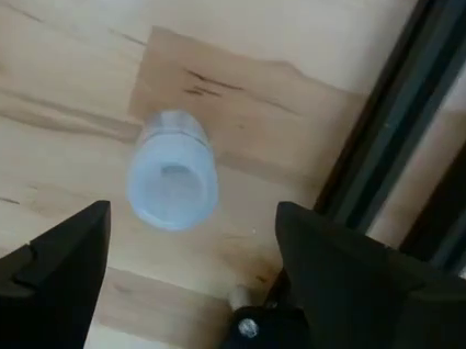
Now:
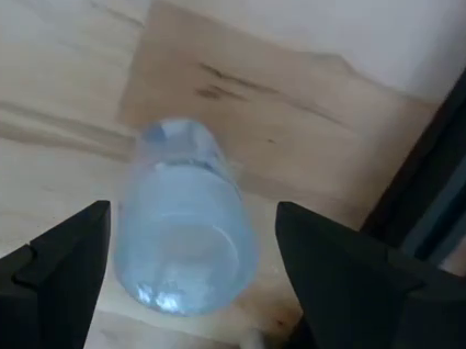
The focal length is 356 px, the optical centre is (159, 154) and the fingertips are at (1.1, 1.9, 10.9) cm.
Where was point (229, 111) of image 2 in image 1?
[210, 104]
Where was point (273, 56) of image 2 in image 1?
[240, 64]
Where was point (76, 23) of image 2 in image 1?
[99, 44]
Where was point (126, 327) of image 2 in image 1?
[136, 283]
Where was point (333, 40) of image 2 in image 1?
[283, 51]
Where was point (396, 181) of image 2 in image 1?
[340, 158]
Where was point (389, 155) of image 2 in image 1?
[334, 137]
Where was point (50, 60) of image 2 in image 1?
[80, 71]
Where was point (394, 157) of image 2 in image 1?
[338, 139]
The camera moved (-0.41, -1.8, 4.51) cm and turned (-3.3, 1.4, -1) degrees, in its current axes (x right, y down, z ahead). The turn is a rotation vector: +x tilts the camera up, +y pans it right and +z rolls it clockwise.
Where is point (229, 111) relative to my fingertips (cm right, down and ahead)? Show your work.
Same point in image 1: (210, 104)
Lens distortion: small
Corrected for the turn = (210, 104) rotated by (3.3, -1.4, 1) degrees = (203, 84)
Disparity in y = 84 - 111 = -27 px
Pixels from centre = 84 - 154 = -70 px
Depth = (focal length × move down - pixels from centre × move ahead) / disparity = (356 × (-1.8) - (-70) × 4.51) / (-27) = (-640.8 - (-315.7)) / (-27) = -325.1 / (-27) = 12.0 cm
Right of the camera = (x - centre x) × depth / focal length = (229 - 159) × 12.0 / 356 = 2.4 cm
Down from the camera = (y - centre y) × depth / focal length = (111 - 154) × 12.0 / 356 = -1.4 cm
Offset = (right, down, depth) - fingertips = (2.4, -1.4, 12.0) - (1.1, 1.9, 10.9) = (1.3, -3.3, 1.1) cm
If I closed now, would that point be between the fingertips? no
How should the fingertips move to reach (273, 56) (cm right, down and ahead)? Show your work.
Same point in image 1: (240, 64)
Lens distortion: small
Corrected for the turn = (240, 64) rotated by (3.3, -1.4, 1) degrees = (234, 44)
Disparity in x = 234 - 273 = -39 px
Pixels from centre = 234 - 159 = 75 px
Depth = (focal length × move right - pixels from centre × move ahead) / disparity = (356 × (-0.41) - 75 × 4.51) / (-39) = (-145.96 - 338.25) / (-39) = -484.21 / (-39) = 12.4 cm
Right of the camera = (x - centre x) × depth / focal length = (273 - 159) × 12.4 / 356 = 4.0 cm
Down from the camera = (y - centre y) × depth / focal length = (56 - 154) × 12.4 / 356 = -3.4 cm
Offset = (right, down, depth) - fingertips = (4.0, -3.4, 12.4) - (1.1, 1.9, 10.9) = (2.9, -5.3, 1.5) cm
If I closed now, would that point be between the fingertips? no
